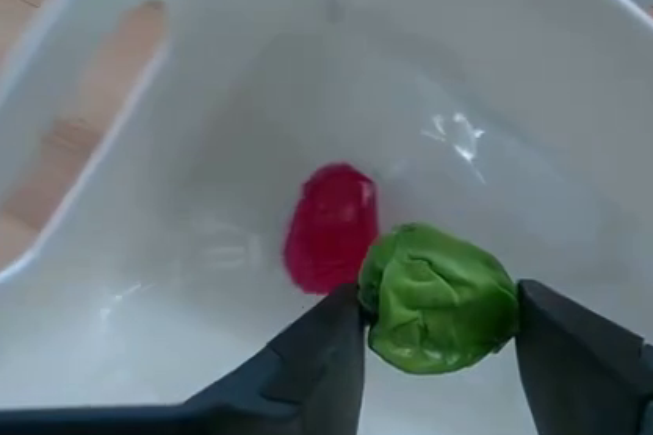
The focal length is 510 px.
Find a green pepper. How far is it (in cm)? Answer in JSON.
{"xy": [439, 290], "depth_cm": 9.4}
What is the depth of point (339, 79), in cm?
14.9
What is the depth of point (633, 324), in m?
0.166
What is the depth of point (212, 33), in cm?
14.5
